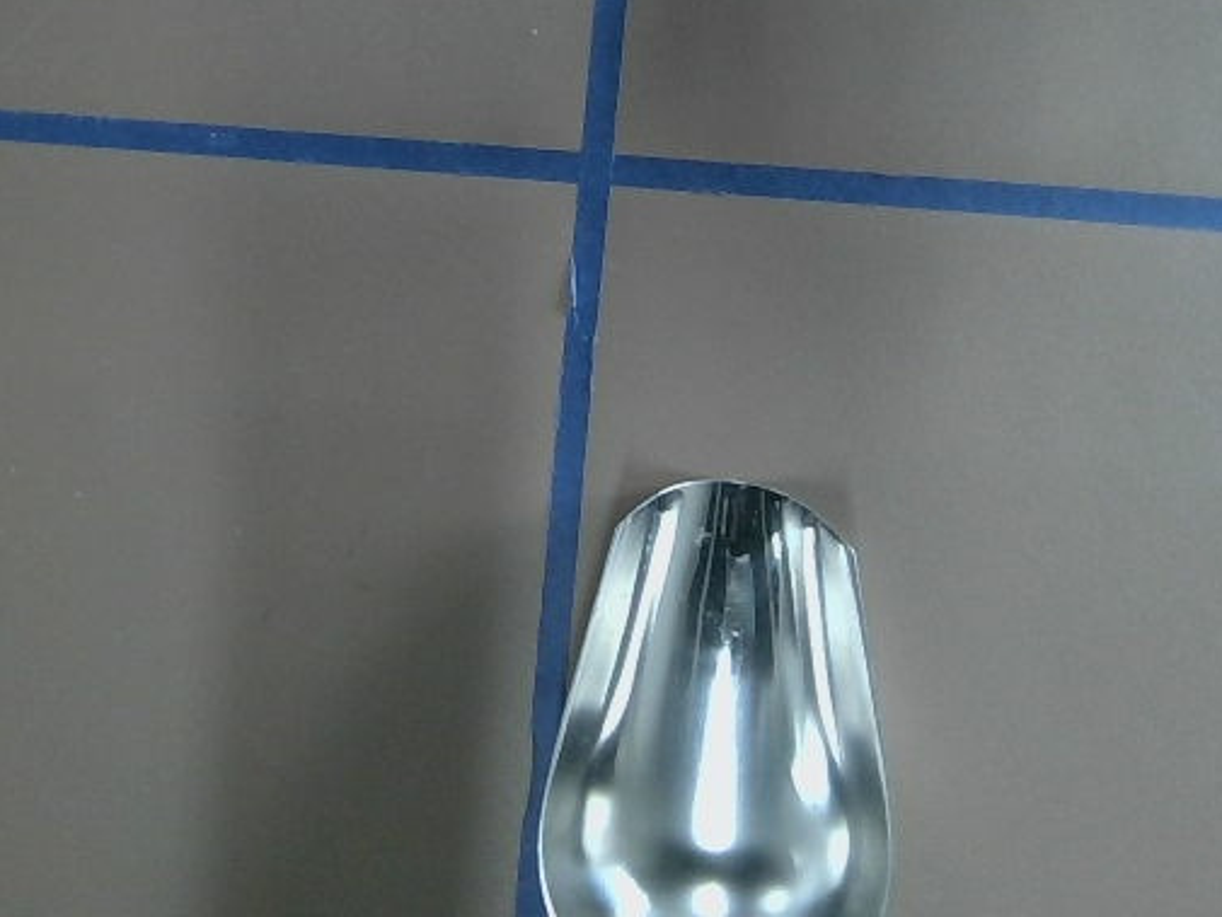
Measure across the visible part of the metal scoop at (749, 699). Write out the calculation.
Real size ≈ 9.0 cm
Endpoints: (567, 699), (874, 699)
Size in the image = 874 − 567 = 307 px
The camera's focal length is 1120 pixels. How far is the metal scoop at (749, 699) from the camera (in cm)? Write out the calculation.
Distance from the camera = focal length × real size ÷ size in the image = 1120 × 9.0 ÷ 307 = 32.8 cm
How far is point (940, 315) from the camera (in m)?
0.341
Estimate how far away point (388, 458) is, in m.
0.353
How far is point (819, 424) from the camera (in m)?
0.344
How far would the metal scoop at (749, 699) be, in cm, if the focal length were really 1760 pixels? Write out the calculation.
Distance from the camera = focal length × real size ÷ size in the image = 1760 × 9.0 ÷ 307 = 51.6 cm
